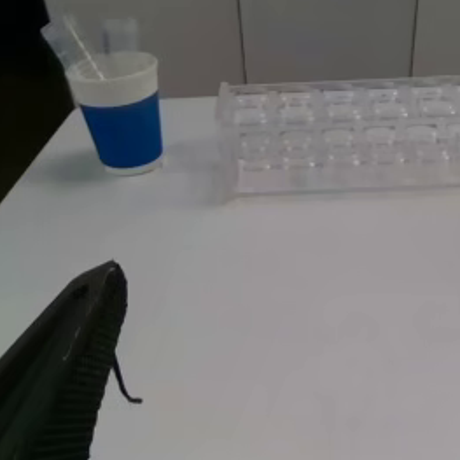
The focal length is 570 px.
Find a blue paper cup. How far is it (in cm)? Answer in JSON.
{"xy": [114, 86], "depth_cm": 46.4}
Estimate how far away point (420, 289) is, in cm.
38.1
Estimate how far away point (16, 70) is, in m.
3.148
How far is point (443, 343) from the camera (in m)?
0.342
